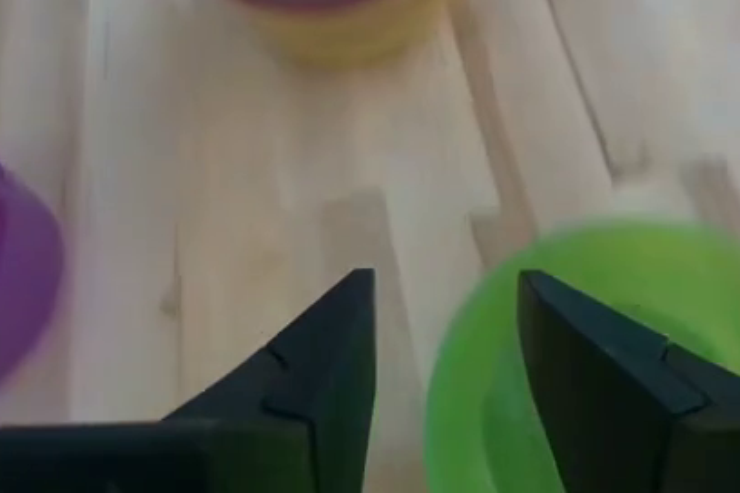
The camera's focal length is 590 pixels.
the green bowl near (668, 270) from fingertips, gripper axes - right 3.2in, down 1.7in, forward 3.7in
